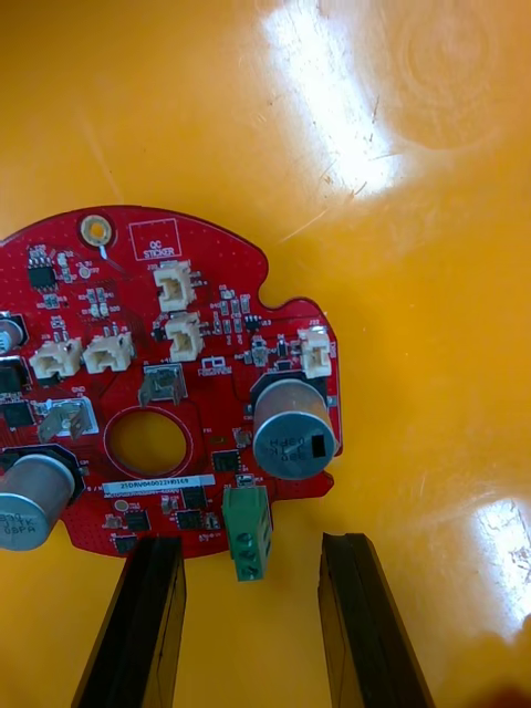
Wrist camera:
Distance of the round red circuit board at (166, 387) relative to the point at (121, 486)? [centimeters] Estimated: 3 centimeters.
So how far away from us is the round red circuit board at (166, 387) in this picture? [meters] Estimated at 0.09 meters.
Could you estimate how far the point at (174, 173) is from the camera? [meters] I'd say 0.10 meters.
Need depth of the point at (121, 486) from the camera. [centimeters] It's roughly 11 centimeters from the lens.
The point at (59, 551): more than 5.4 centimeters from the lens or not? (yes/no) yes
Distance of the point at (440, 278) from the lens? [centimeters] Somewhere near 10 centimeters.
